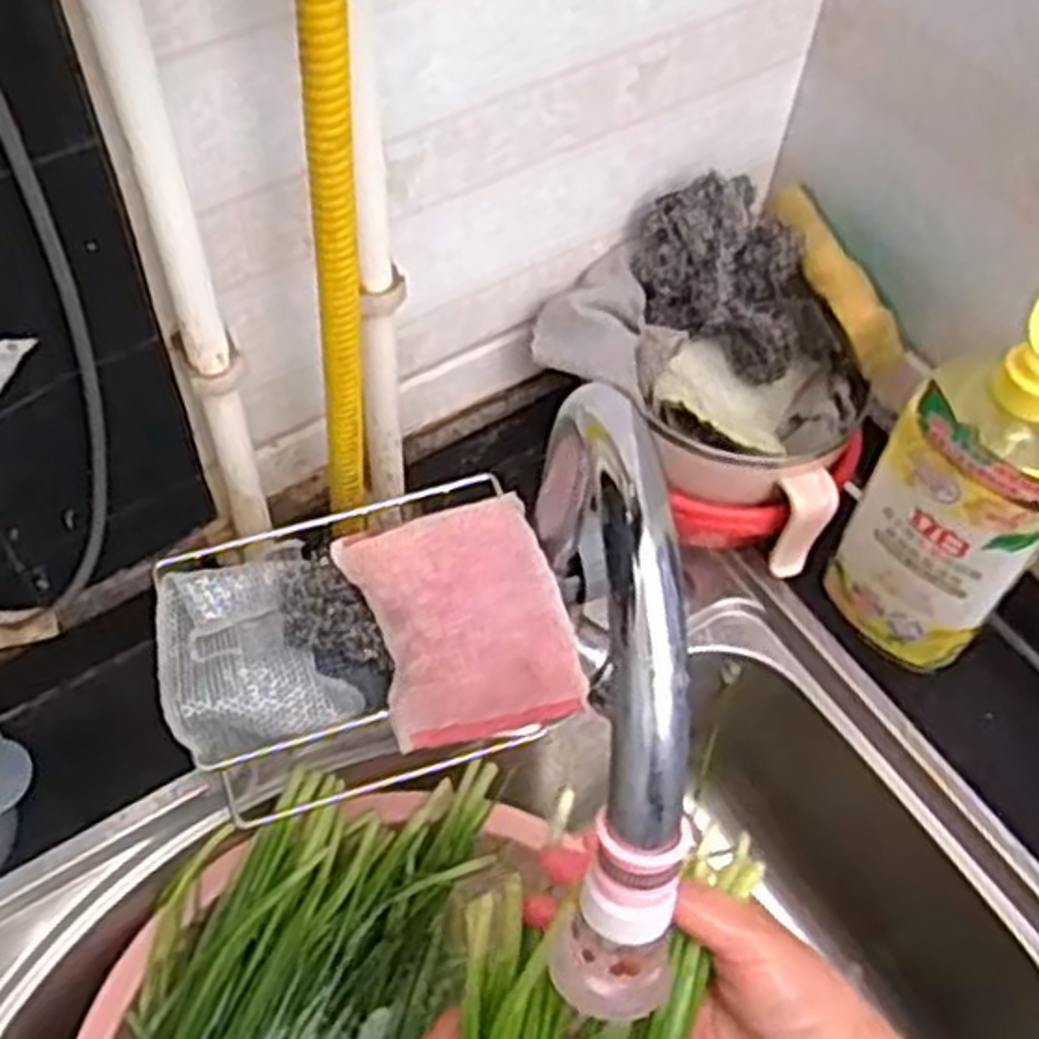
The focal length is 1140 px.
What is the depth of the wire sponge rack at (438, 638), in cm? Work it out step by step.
Edge pixels: (159, 701), (560, 592)
Real size ≈ 19.2 cm
Size in the image = √((560 − 159)² + (701 − 592)²) = 416 px
Depth = focal length × real size / size in the image = 1140 × 19.2 / 416 = 52.6 cm
